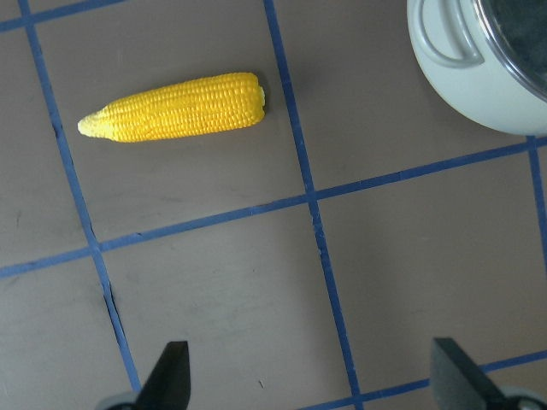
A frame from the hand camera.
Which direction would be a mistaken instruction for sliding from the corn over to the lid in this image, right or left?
left
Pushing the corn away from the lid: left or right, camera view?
left
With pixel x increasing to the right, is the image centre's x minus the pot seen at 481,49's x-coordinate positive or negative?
negative
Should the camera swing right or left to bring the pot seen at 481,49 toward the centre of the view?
right
